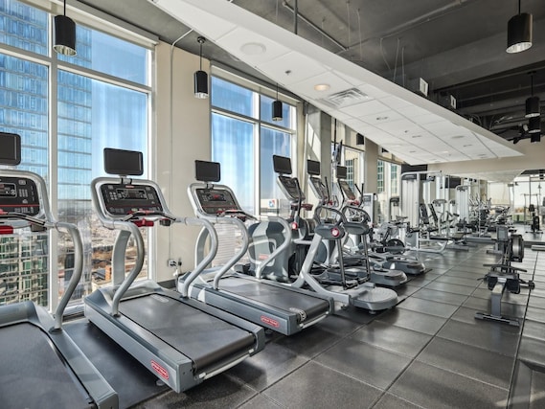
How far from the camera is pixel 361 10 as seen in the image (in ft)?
15.2

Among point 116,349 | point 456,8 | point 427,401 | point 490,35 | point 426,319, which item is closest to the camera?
point 427,401

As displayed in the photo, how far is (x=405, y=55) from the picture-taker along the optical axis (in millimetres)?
6183

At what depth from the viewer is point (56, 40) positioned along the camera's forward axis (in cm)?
308

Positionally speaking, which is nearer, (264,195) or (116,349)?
(116,349)

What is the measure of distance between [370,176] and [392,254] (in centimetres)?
456

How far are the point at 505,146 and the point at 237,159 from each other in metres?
7.36

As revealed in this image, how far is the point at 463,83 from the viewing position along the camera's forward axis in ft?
24.8

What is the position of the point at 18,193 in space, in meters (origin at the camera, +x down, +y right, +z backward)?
(-0.09, -2.04, -2.55)

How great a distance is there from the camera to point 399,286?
4843mm

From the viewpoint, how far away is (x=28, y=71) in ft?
12.7

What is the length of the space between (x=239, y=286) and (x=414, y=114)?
4593 millimetres

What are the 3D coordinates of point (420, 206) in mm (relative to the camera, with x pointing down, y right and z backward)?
(51, 3949, -8865)

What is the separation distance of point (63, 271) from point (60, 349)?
232 centimetres

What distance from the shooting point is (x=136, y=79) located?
4.94 meters

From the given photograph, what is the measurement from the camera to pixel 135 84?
191 inches

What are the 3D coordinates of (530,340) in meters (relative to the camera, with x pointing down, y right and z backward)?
(1.24, 2.35, -3.08)

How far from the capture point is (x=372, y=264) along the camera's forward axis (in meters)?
5.53

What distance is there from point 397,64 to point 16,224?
6.73 m

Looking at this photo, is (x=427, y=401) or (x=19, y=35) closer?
(x=427, y=401)

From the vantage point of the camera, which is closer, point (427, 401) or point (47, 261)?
point (427, 401)

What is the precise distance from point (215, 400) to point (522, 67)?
812 cm

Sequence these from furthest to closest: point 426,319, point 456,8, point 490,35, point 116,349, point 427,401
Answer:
point 490,35, point 456,8, point 426,319, point 116,349, point 427,401
